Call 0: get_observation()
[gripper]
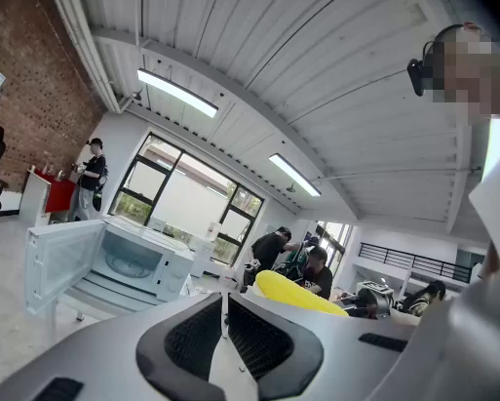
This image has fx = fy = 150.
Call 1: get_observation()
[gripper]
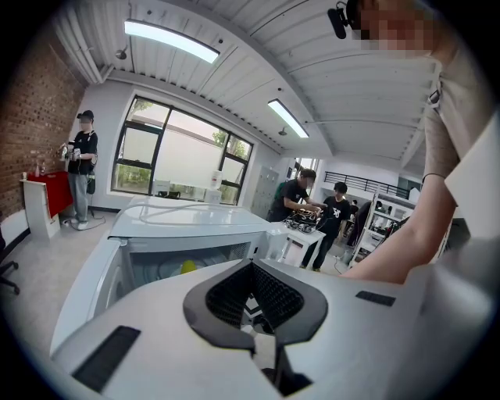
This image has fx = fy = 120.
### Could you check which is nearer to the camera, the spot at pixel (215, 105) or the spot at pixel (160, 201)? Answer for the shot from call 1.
the spot at pixel (160, 201)

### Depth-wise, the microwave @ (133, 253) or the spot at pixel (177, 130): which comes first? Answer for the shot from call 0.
the microwave @ (133, 253)

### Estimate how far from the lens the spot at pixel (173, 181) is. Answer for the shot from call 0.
11.0 feet

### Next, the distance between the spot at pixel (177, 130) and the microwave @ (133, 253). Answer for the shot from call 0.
10.7 feet

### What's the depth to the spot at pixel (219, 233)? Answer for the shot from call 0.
12.9 feet

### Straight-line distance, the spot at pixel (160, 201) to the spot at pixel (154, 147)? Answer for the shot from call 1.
9.7 feet

